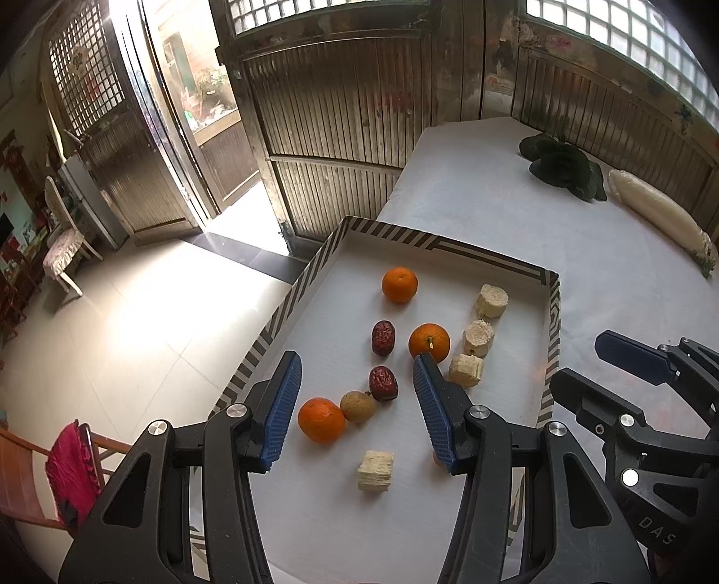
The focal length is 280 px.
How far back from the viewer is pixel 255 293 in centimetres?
130.4

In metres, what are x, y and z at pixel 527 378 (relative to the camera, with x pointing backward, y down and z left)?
(-0.193, 0.071, -0.144)

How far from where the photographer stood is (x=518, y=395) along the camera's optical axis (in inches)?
7.34

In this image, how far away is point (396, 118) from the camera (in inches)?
25.14

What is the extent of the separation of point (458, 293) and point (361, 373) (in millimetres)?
118

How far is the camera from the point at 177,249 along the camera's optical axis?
1.59 metres

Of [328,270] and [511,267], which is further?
[328,270]

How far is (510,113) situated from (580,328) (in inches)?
21.22

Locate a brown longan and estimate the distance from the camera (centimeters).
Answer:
[357, 406], 18.1 centimeters

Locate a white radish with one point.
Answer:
(657, 215)

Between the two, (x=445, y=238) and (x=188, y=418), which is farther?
(x=188, y=418)

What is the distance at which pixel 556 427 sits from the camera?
0.06m

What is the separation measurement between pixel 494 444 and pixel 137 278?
6.941 feet

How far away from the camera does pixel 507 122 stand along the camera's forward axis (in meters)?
0.47

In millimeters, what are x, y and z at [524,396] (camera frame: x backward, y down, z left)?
(-185, 84, -137)

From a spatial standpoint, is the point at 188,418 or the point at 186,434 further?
the point at 188,418

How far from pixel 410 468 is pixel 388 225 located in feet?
0.71

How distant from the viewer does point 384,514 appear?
0.15 meters

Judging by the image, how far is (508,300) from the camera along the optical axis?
238 millimetres
